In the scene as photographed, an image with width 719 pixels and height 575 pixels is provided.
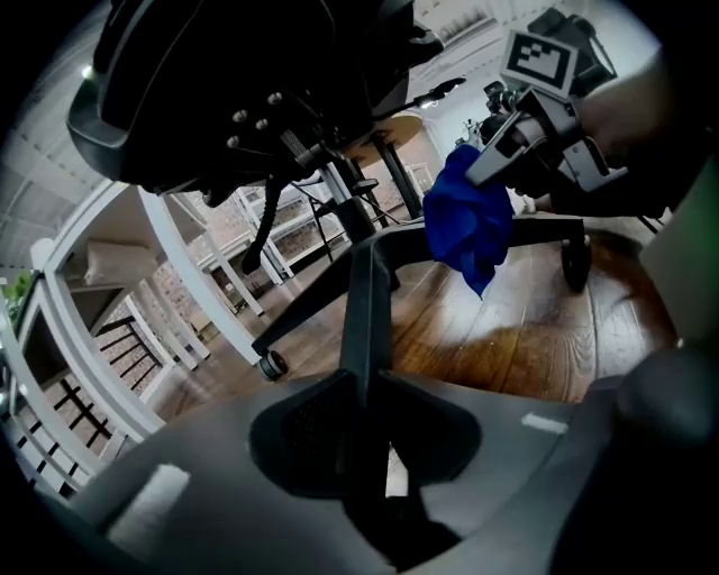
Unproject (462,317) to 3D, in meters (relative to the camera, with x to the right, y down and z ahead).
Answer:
(0.166, 0.051, 0.246)

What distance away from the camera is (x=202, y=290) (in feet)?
1.168

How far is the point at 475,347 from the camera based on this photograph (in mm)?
190

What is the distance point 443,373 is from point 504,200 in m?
0.222

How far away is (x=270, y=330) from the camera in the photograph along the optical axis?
0.318 meters

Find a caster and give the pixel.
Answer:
(575, 259)

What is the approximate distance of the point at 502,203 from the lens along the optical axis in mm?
148

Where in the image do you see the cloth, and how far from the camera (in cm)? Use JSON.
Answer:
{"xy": [466, 226], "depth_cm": 15.3}

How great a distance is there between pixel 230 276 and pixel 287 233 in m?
1.715

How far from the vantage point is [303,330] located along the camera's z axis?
502 mm

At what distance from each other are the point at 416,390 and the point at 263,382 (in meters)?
0.436

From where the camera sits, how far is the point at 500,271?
279mm

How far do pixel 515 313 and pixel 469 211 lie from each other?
0.544 feet

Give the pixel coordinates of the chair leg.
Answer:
[365, 304]

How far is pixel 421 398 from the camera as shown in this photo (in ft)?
0.206

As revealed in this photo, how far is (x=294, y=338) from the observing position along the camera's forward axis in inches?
19.08

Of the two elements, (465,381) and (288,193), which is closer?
(465,381)

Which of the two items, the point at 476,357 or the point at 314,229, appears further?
the point at 314,229

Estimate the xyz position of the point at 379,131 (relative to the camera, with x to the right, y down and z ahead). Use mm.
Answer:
(145, -1135, 986)

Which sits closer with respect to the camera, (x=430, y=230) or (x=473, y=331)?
(x=430, y=230)
